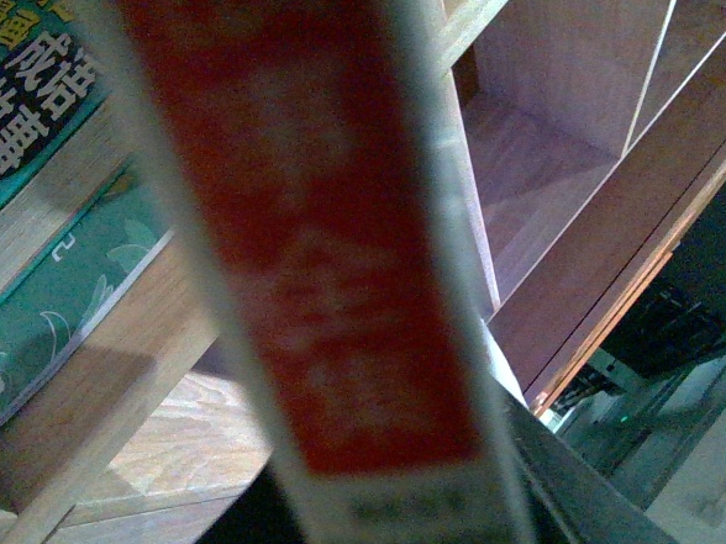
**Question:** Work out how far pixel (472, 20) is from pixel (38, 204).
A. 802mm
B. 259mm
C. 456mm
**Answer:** B

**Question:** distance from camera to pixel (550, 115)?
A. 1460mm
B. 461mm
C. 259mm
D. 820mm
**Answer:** D

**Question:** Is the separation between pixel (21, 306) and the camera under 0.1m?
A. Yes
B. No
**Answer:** B

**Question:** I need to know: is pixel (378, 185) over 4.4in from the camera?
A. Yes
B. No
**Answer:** B

